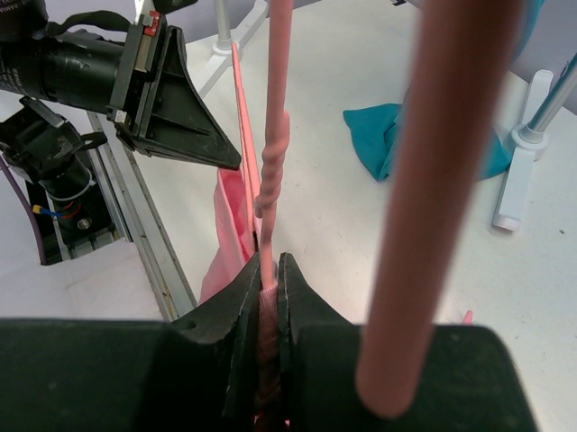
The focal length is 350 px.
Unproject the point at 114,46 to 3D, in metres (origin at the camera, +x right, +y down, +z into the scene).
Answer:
(-0.135, -0.136, 0.271)

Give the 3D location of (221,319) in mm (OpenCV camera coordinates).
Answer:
(-15, 22, 80)

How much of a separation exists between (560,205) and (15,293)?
76.5cm

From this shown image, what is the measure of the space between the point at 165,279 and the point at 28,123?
0.248 metres

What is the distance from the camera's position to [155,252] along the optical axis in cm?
49.1

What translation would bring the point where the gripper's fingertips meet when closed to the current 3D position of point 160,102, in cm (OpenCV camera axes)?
(-9.6, -11.2, 13.1)

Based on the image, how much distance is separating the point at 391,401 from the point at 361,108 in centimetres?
64.8

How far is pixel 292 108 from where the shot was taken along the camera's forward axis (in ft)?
2.079

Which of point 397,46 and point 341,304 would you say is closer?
point 341,304

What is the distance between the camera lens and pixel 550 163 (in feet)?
1.809

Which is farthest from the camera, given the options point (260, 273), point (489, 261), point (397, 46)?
point (397, 46)

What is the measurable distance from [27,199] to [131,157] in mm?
161

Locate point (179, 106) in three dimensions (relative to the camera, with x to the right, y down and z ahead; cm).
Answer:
(-8.9, -9.4, 28.6)

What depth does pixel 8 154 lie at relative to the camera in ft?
1.355

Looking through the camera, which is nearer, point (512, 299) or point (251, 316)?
point (251, 316)

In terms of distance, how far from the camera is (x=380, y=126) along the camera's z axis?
566 millimetres

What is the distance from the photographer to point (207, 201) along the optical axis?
0.529 meters

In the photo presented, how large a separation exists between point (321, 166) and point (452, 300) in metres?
0.268

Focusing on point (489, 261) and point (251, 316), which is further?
point (489, 261)

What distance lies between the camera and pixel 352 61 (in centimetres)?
70.4

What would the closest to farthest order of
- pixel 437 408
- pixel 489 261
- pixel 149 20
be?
pixel 437 408, pixel 149 20, pixel 489 261

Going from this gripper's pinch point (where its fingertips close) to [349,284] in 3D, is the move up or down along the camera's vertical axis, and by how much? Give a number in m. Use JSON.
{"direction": "down", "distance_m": 0.065}

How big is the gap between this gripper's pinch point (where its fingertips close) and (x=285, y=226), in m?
0.353

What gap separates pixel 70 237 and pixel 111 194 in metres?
0.087

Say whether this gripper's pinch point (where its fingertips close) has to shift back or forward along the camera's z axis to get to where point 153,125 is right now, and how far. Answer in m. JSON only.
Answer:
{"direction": "forward", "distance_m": 0.131}

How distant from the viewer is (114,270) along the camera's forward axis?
0.469m

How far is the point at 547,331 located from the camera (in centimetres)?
41.5
